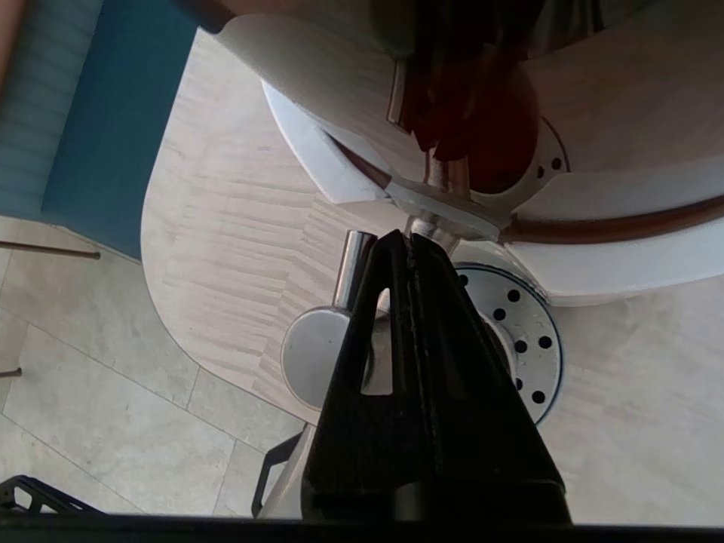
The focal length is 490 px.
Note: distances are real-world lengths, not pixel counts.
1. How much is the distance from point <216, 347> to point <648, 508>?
35.4 centimetres.
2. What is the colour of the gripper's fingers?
The gripper's fingers are black.
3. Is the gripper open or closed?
It is closed.
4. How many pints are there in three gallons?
Twenty-four pints
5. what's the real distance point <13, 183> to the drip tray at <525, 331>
103.7 centimetres.
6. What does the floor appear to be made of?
Stone-like tiles
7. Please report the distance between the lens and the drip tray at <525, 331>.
29.9 centimetres.
